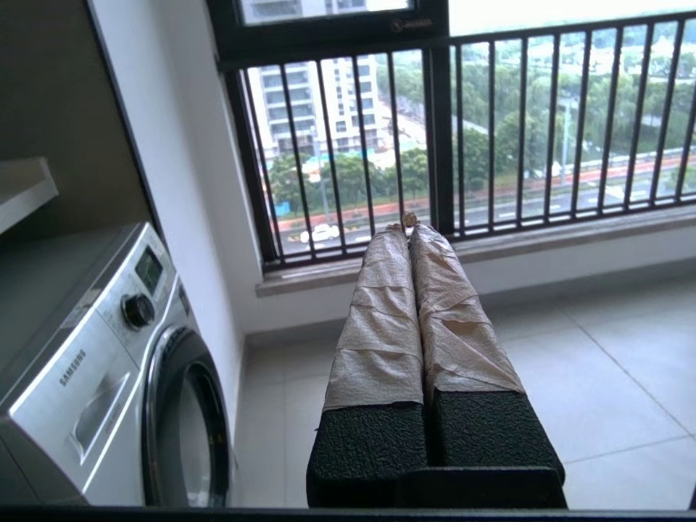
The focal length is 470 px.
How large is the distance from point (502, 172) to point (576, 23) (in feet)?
1.697

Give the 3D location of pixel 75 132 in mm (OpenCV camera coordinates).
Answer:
(-499, -236, 875)

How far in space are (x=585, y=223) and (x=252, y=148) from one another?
130.9 centimetres

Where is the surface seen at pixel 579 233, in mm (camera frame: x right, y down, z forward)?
(896, -105, 1778)

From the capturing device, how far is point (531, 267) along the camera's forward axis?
181.0cm

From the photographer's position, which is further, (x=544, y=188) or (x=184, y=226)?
(x=544, y=188)

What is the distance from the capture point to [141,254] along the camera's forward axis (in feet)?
2.759

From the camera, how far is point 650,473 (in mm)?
1163

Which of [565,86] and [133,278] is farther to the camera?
[565,86]

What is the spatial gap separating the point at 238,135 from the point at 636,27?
134.4cm

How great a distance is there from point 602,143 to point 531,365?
875 mm

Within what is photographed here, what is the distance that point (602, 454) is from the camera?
4.019 ft

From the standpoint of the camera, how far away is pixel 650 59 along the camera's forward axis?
5.122 ft

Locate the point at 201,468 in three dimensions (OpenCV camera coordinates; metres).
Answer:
(-0.279, 0.398, 0.899)

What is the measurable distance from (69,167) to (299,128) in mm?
770

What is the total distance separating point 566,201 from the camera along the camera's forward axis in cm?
180.8

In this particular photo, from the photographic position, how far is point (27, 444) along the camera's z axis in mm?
482

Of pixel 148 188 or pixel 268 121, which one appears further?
pixel 268 121

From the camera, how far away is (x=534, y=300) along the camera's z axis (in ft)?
5.923

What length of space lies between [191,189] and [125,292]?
2.211 feet

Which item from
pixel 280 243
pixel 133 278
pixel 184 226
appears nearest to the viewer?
pixel 133 278

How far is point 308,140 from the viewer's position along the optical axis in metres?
1.559

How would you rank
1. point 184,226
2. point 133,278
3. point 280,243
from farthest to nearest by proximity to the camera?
1. point 280,243
2. point 184,226
3. point 133,278
